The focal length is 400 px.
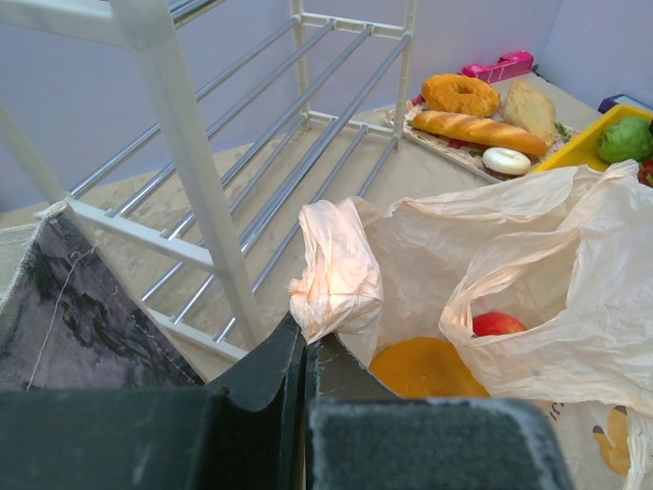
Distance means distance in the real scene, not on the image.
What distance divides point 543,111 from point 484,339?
55.1 centimetres

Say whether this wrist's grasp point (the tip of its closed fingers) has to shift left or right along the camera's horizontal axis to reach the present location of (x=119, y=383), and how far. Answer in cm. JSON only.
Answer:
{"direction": "left", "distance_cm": 9.7}

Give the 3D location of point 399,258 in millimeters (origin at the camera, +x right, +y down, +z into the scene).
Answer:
(50, 8, 298)

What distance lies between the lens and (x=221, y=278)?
0.29 metres

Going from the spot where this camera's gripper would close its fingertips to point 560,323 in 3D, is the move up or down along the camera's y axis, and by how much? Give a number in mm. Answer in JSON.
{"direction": "down", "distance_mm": 24}

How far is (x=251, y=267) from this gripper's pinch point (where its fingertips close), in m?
0.39

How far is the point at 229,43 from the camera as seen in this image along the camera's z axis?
0.59 m

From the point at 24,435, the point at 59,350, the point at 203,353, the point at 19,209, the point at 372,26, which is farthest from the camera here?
the point at 19,209

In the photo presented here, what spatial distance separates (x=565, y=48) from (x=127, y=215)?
3.036 ft

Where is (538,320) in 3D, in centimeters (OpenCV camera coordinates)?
(16.0, 5.6, 30.8)

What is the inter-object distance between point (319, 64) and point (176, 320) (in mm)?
484

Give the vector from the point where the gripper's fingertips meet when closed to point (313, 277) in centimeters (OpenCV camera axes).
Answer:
(0.2, -1.6, -3.0)

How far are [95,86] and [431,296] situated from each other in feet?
1.79

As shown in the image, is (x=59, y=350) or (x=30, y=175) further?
(x=30, y=175)

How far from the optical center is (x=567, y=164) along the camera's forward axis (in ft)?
1.99

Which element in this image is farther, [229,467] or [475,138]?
[475,138]

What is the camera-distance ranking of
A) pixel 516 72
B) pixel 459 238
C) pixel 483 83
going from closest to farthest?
pixel 459 238
pixel 483 83
pixel 516 72

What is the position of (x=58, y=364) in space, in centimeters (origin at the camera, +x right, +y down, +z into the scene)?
(-11.2, 4.8, 16.1)

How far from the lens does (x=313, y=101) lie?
721 mm

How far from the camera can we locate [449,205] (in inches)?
11.27

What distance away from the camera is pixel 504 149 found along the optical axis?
611mm

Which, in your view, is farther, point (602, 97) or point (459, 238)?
point (602, 97)

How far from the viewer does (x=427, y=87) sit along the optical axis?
0.74m

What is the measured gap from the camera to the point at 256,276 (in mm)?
514

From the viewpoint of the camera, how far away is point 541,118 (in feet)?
2.15

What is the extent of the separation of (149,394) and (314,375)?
0.174ft

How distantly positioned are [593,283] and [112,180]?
0.67 m
